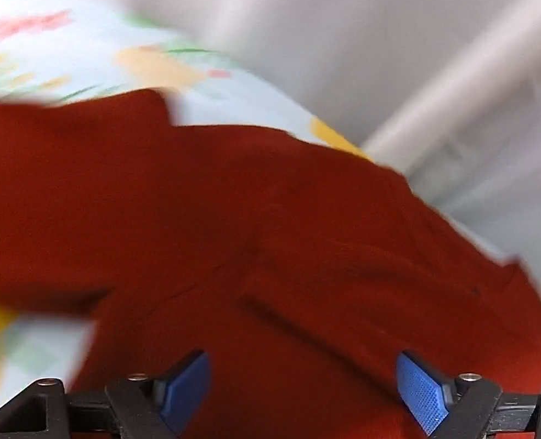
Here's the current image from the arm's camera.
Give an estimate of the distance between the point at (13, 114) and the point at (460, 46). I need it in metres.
The straight-line distance between the point at (13, 114) and the point at (460, 46) is 0.328 meters.
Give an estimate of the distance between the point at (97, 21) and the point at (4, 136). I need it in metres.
The straight-line distance between the point at (97, 21) and the point at (4, 136) is 0.166 meters.
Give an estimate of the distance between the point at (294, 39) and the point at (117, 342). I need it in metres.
The straight-line distance between the point at (294, 39) and the point at (117, 342) is 0.294 meters.
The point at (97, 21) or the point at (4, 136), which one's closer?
Between the point at (97, 21) and the point at (4, 136), the nearer to the camera turns out to be the point at (4, 136).
